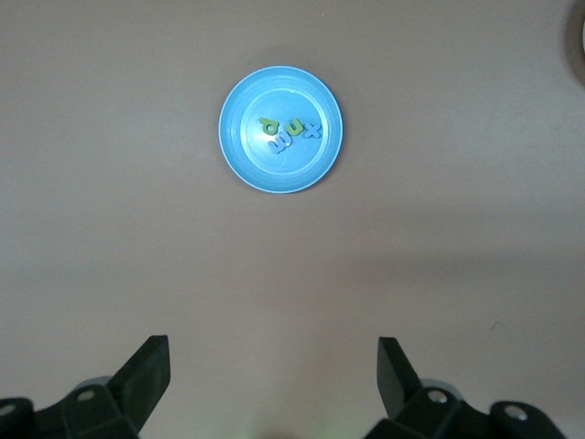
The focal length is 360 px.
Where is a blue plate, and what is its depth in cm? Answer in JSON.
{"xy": [281, 125], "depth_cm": 58.4}
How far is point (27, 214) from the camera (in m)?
0.638
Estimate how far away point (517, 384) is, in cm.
63.5
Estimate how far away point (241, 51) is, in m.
0.576
